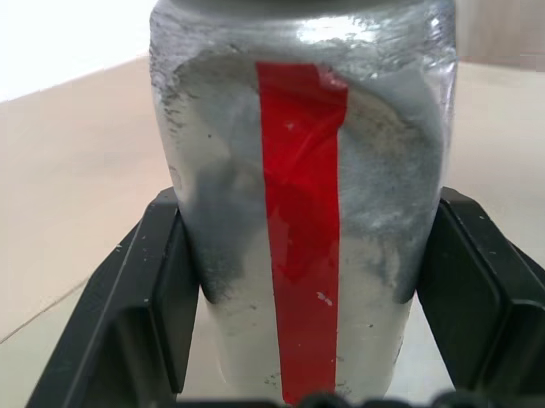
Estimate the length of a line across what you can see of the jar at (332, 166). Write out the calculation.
True size ~ 4.6 cm
Opposite edges: (169, 166), (443, 166)
Apparent size = 443 - 169 = 274 px
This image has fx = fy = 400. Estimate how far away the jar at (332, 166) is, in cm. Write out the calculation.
Distance = focal length * true size / apparent size = 400 * 4.6 / 274 = 6.7 cm
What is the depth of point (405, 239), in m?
0.069
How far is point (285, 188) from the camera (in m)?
0.060
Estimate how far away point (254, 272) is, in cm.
7.0
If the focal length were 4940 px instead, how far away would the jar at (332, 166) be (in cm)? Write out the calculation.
Distance = focal length * true size / apparent size = 4940 * 4.6 / 274 = 82.9 cm
